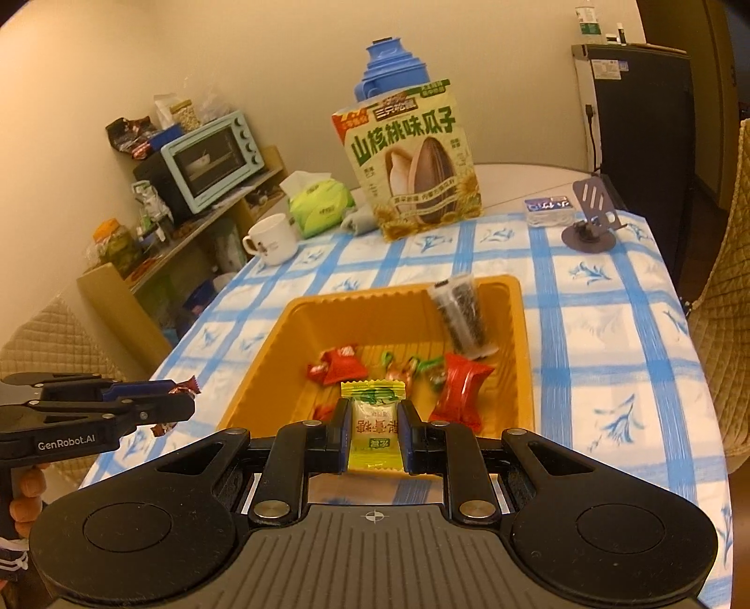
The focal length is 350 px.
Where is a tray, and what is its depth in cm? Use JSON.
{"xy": [399, 320], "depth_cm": 39.7}
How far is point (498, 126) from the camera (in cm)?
101.1
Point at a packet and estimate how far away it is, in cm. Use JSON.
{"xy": [373, 449], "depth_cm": 13.1}
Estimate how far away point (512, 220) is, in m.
0.55
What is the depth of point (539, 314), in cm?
37.7
